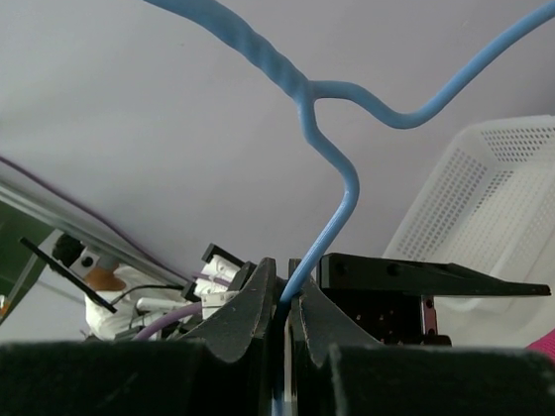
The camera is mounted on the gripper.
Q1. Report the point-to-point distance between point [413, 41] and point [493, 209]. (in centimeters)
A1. 35.4 cm

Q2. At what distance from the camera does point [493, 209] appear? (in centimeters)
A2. 73.3 cm

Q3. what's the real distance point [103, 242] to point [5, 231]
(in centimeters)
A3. 312.0 cm

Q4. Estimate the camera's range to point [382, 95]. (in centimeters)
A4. 74.5 cm

